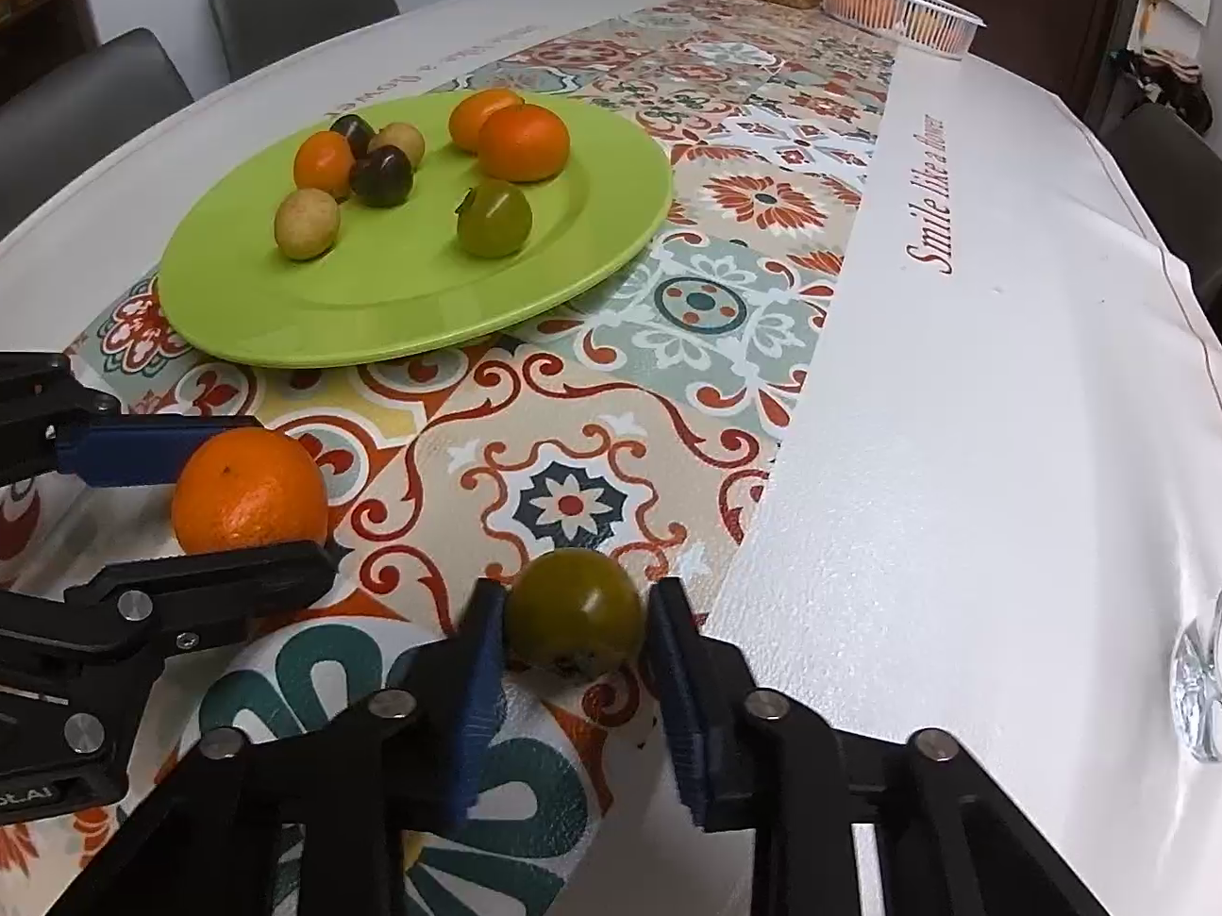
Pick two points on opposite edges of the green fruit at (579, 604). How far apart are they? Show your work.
Real span ≈ 2.5 cm
Edges: (557, 671), (598, 552)
Span in the image = sqrt((598 - 557)^2 + (671 - 552)^2) = 126 px
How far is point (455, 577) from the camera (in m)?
0.134
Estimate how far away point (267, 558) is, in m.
0.104
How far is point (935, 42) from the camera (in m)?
0.563
